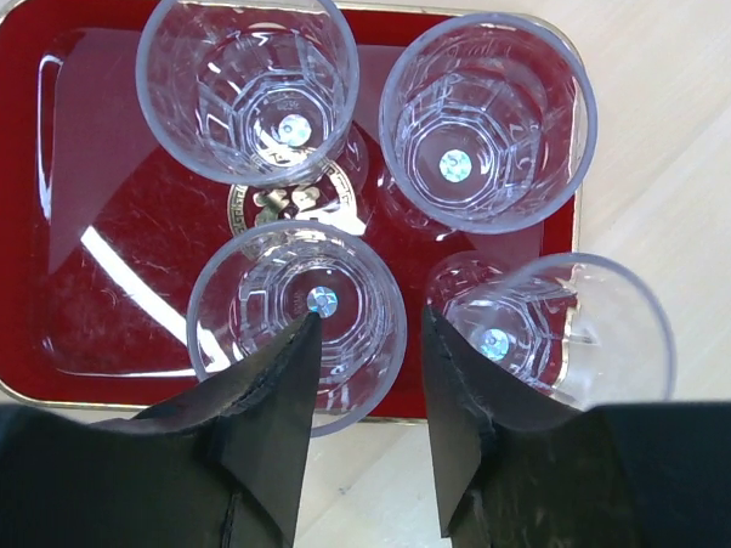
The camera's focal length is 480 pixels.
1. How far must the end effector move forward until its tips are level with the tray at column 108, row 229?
6.1 cm.
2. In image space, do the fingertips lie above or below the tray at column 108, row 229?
Below.
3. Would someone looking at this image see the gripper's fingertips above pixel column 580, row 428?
Yes.
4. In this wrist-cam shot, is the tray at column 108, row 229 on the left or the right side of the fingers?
Left.
